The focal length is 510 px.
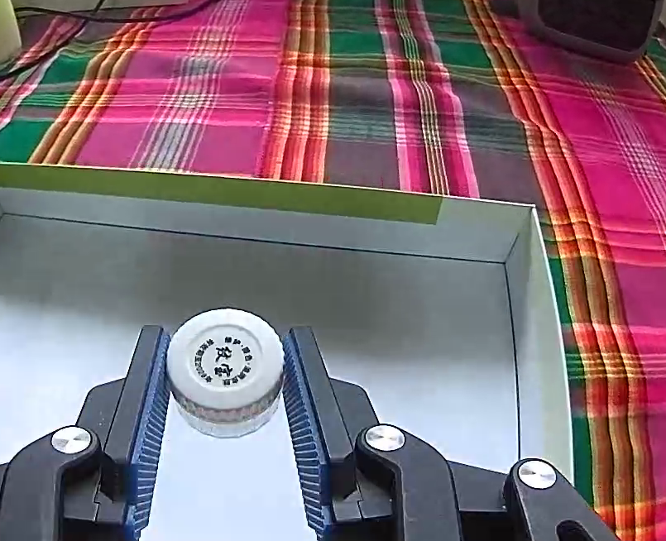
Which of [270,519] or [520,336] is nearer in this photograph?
[270,519]

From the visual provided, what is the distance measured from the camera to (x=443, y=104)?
0.910ft

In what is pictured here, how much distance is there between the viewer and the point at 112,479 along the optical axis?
7.1 centimetres

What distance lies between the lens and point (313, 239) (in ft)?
0.677

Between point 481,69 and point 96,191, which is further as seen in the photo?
point 481,69

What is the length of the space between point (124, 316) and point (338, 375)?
0.085 meters

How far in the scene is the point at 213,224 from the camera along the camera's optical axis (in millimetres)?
204

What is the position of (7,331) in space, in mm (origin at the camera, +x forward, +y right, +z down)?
(176, -130, 28)

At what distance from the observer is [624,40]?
31.2 cm

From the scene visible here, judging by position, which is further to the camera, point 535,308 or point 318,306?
point 318,306

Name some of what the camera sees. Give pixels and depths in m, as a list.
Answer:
- small white-capped jar (225,378): 0.108 m

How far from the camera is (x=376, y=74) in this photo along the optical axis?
0.963 feet

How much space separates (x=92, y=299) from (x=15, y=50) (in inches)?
9.96

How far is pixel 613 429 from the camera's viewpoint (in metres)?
0.170

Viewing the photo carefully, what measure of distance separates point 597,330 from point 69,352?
21.4cm

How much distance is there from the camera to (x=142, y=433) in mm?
81

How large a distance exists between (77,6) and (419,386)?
39.3 centimetres

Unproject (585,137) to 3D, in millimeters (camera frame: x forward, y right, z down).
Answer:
(273, 155, -73)
